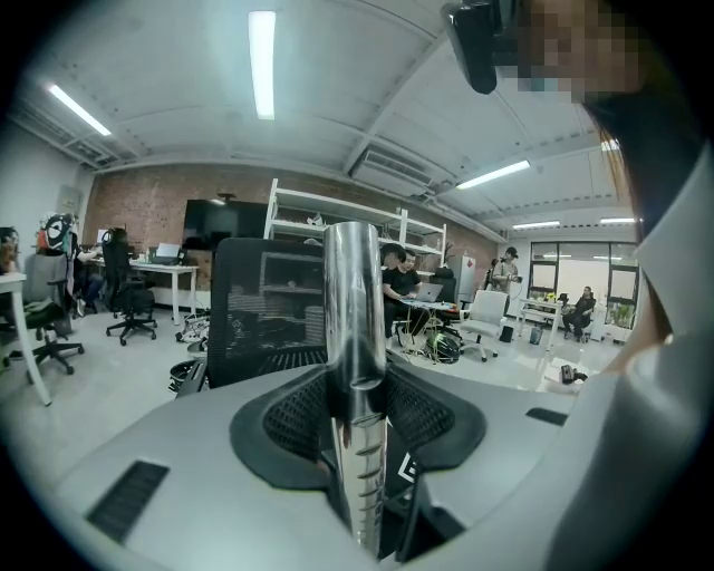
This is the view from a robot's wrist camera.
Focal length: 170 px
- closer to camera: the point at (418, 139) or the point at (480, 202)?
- the point at (418, 139)
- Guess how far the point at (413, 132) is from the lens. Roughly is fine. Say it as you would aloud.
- six feet
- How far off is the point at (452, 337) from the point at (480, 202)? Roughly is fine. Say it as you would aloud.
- twelve feet
